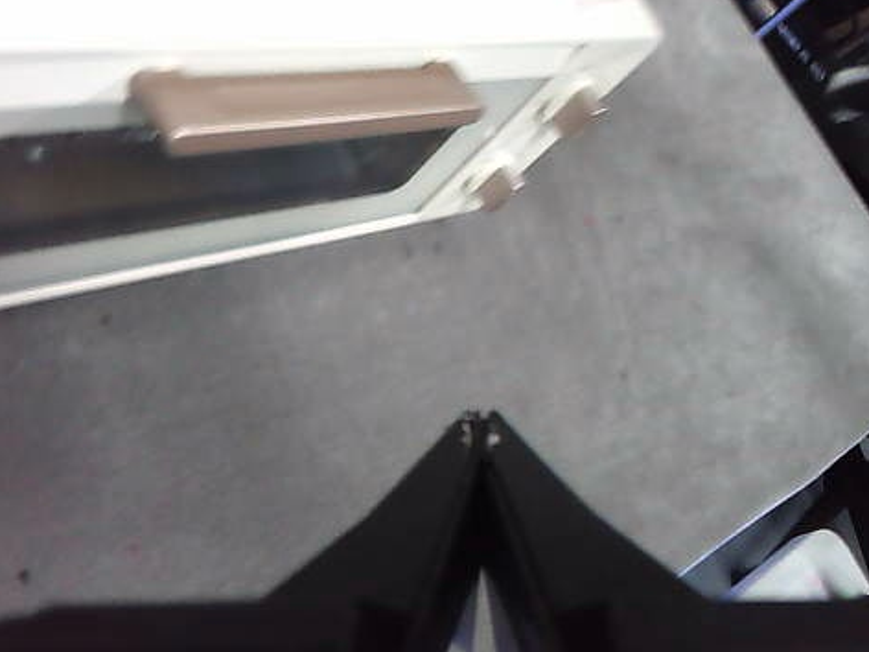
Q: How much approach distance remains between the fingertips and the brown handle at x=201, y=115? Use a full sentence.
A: Depth-wise, along the approach, the brown handle at x=201, y=115 lies in front of the fingers by 0.149 metres.
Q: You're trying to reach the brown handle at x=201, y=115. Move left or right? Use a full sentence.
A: With the gripper as reference, the brown handle at x=201, y=115 sits to the left.
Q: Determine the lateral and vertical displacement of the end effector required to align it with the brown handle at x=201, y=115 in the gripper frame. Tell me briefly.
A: Move the gripper 0.085 metres left and 0.027 metres up.
